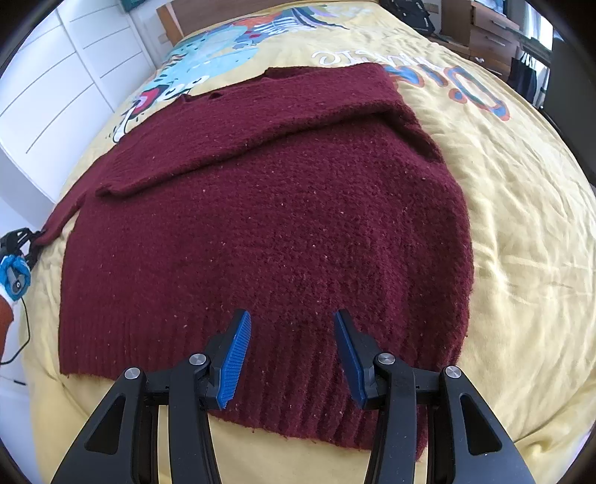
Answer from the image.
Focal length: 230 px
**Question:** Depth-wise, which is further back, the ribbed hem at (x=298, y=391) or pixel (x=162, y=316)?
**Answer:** Pixel (x=162, y=316).

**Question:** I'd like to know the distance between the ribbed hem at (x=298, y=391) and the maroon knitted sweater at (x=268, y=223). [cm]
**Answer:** 11.8 cm.

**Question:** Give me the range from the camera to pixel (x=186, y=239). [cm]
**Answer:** 18.0 cm.

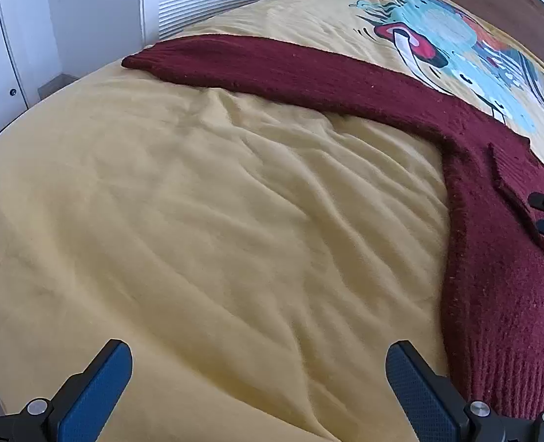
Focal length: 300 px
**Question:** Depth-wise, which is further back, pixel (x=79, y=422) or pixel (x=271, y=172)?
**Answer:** Pixel (x=271, y=172).

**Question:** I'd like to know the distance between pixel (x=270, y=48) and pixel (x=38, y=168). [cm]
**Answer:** 32.1 cm.

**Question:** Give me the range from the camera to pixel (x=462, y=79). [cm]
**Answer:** 50.3 cm.

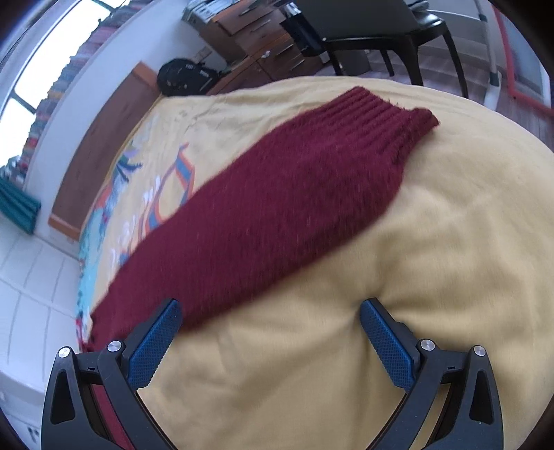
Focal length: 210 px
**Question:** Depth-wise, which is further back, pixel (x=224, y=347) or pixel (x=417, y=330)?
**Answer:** Pixel (x=224, y=347).

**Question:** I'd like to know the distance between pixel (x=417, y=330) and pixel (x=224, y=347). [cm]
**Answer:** 11.3 cm.

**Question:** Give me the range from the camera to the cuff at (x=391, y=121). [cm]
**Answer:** 11.5 cm.

